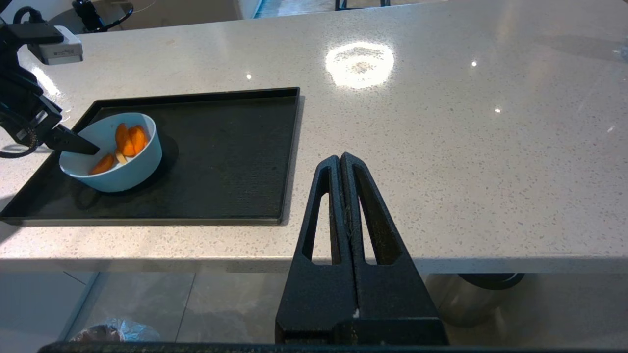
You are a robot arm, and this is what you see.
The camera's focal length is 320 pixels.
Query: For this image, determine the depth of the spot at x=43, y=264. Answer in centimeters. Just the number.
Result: 36.6
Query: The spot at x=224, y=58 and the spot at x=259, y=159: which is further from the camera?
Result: spot at x=224, y=58
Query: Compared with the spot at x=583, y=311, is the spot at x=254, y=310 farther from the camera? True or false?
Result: true
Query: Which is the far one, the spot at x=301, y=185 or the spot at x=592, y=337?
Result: spot at x=592, y=337
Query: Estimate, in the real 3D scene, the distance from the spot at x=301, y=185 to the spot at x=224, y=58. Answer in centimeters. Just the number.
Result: 37.1
